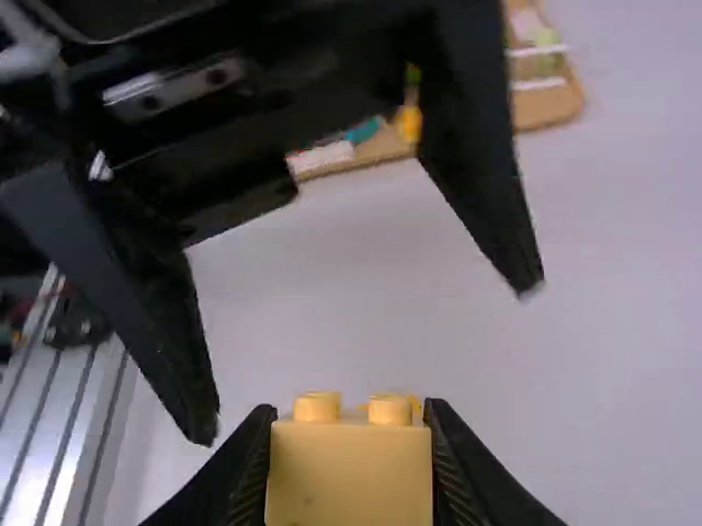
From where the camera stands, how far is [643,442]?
0.275 m

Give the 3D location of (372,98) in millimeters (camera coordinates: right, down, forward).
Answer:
(7, -56, 141)

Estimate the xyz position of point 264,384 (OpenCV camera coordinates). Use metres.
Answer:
(-0.076, 0.100, 0.372)

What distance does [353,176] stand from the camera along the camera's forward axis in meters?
0.478

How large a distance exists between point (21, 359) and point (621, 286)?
1.787ft

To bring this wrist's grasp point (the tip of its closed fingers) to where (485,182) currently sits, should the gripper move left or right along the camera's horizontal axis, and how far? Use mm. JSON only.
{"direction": "right", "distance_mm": 35}

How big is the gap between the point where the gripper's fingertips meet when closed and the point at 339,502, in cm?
1.8

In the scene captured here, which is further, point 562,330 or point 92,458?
point 92,458

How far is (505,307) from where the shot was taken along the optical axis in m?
0.349

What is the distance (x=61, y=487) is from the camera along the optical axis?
1.101ft

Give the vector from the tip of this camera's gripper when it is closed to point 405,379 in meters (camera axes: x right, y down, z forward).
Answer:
(0.041, 0.054, 0.246)

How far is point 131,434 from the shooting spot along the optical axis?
381 millimetres

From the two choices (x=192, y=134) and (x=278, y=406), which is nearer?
(x=192, y=134)

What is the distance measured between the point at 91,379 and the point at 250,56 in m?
0.379

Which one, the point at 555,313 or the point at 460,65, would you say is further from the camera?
the point at 555,313

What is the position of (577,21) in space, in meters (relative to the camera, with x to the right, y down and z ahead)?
(0.273, -0.300, 0.517)

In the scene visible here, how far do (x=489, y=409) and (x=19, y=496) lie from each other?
375 millimetres

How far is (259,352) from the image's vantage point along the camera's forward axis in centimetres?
39.1

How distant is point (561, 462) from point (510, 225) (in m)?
0.238

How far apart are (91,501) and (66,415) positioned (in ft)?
0.248

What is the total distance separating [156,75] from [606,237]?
0.361m

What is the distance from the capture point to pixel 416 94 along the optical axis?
14.0 centimetres

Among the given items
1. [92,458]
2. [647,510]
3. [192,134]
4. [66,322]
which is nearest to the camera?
[192,134]

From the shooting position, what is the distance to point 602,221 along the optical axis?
0.366 metres

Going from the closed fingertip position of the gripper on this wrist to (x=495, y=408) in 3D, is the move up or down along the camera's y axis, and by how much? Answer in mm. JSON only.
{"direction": "down", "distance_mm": 67}

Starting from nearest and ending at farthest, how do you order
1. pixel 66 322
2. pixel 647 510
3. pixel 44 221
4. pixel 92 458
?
pixel 44 221 → pixel 647 510 → pixel 92 458 → pixel 66 322

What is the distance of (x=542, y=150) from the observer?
1.396 feet
